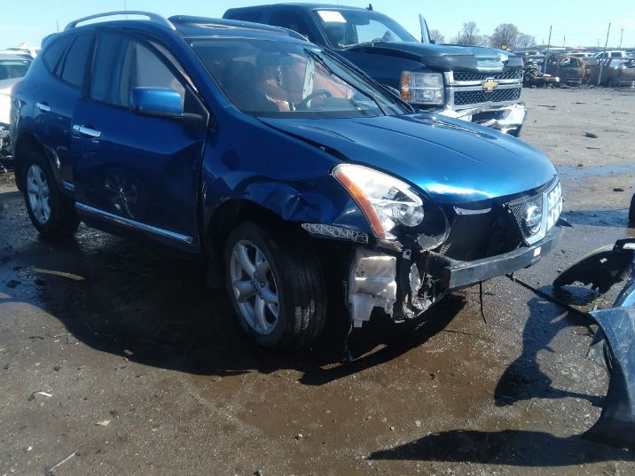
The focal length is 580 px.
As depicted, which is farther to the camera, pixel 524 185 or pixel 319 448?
pixel 524 185

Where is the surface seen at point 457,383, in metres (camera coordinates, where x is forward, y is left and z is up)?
(3.06, -0.73, -0.76)

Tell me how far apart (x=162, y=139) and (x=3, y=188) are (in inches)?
216

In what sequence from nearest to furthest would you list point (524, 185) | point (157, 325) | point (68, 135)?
1. point (524, 185)
2. point (157, 325)
3. point (68, 135)

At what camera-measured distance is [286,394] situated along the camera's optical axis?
2.97 metres

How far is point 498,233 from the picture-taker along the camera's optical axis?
3.02m

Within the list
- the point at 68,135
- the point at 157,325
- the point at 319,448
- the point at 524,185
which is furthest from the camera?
the point at 68,135

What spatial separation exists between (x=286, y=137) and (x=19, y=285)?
2639 millimetres

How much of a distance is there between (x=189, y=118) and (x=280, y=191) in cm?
88

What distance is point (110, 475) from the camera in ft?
7.87

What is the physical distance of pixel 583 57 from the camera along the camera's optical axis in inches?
1501

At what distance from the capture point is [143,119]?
12.4 feet

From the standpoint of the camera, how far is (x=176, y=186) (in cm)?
353

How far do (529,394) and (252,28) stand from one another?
3.19 m

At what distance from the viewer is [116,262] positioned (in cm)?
489

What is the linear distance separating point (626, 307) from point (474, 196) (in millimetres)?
833

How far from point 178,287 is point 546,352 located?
255 centimetres

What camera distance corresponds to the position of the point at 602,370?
3164mm

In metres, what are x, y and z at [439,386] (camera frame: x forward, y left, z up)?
(3.03, -0.63, -0.76)

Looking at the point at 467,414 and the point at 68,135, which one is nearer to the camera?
the point at 467,414

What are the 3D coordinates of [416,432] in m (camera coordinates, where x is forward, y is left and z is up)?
(2.67, -0.45, -0.88)

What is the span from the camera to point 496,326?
3.69 metres

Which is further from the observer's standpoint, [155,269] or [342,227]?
[155,269]
